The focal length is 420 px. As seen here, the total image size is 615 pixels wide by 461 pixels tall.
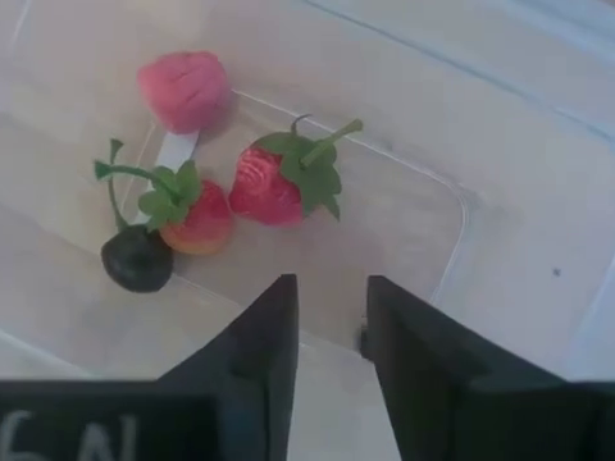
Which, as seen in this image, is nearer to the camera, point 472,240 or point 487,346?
point 487,346

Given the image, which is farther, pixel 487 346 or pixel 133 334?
pixel 133 334

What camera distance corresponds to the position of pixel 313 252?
0.162 m

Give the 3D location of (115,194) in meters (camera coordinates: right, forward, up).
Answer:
(-0.076, 0.163, 0.015)

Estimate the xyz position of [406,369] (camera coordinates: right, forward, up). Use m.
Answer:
(0.019, 0.079, -0.026)

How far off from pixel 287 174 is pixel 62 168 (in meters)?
0.098

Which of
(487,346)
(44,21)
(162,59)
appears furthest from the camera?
(44,21)

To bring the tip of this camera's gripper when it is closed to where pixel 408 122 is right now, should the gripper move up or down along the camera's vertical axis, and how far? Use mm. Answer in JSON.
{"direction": "up", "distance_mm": 60}

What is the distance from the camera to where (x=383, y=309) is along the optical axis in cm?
9.0

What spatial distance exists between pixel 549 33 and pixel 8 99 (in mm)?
212

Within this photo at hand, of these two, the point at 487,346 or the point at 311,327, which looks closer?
the point at 487,346

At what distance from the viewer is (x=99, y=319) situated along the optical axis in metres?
0.165

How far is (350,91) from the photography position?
0.159m

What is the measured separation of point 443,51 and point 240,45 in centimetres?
7.8

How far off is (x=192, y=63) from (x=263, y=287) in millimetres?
86

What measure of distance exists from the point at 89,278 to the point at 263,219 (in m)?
0.082

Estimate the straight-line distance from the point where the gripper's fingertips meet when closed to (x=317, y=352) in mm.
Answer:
62

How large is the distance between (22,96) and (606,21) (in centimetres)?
22.7

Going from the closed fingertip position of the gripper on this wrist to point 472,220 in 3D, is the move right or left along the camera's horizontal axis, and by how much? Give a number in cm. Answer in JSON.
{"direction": "right", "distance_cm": 5.4}

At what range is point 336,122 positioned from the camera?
0.160 meters

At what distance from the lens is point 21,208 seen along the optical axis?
0.164 meters

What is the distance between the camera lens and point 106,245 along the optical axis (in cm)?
15.0

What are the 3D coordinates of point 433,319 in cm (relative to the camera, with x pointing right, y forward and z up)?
(2.4, 7.9, -1.7)

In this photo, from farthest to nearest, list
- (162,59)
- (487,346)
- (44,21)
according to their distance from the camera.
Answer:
(44,21) > (162,59) > (487,346)

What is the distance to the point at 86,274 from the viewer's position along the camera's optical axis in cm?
16.5

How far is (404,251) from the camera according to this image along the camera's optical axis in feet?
0.527

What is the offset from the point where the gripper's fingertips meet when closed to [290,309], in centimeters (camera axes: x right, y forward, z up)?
(-1.2, -2.6, 0.3)
